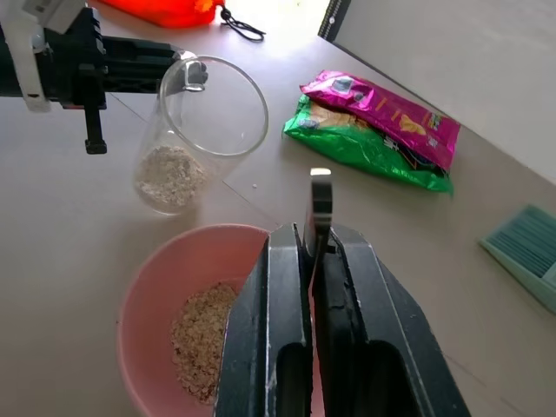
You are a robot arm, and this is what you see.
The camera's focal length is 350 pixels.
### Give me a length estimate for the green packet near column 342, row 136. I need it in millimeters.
211 millimeters

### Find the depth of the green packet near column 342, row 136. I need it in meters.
0.391 meters

